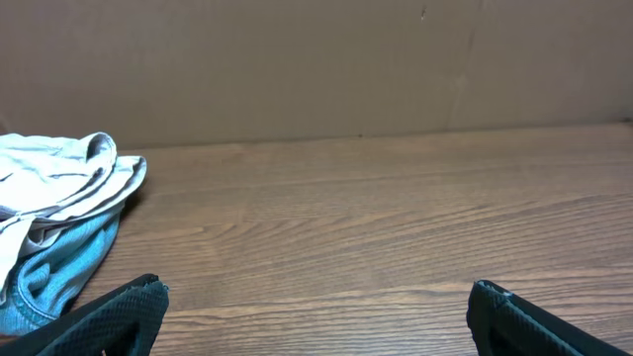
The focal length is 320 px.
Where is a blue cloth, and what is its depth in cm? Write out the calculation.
Pixel: (51, 275)
Endpoints: (40, 251), (82, 286)
Span in pixels = sqrt((82 - 40)**2 + (286 - 251)**2) = 55 px
Physical span ~ 5.0 cm
Depth = focal length * physical span / span in pixels = 320 * 5.0 / 55 = 29.1 cm
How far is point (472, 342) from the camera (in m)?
0.261
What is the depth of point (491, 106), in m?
0.640
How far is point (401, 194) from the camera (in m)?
0.456
